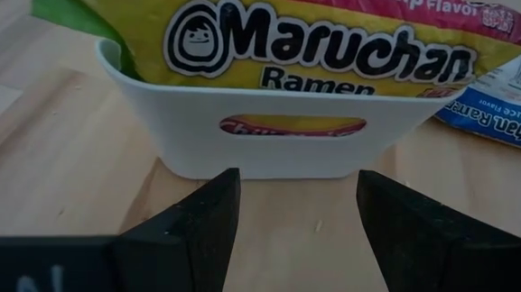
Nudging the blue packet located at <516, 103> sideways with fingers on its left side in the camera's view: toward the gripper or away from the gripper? away from the gripper
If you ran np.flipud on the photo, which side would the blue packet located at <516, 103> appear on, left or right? right
